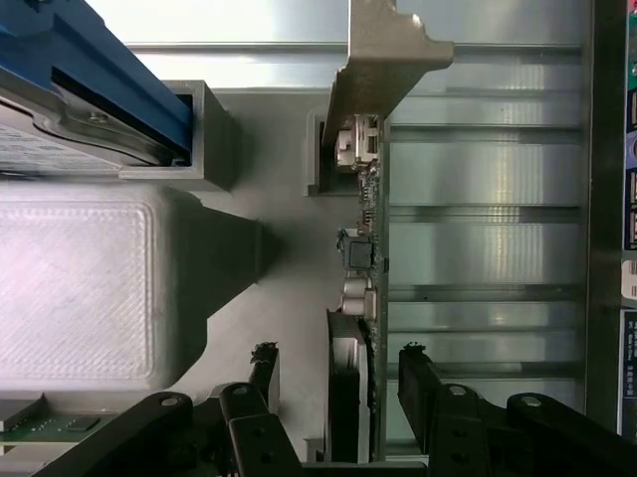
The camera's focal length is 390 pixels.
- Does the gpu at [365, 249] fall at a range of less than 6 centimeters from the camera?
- No.
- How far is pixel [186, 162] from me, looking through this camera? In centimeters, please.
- 15.6 centimeters.
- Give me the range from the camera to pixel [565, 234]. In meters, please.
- Pixel [565, 234] sits about 0.193 meters away.
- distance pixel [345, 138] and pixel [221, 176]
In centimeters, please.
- Just about 6.9 centimeters.
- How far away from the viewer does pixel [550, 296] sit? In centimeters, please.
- About 19.4 centimeters.
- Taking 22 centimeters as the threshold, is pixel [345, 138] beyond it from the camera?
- No.
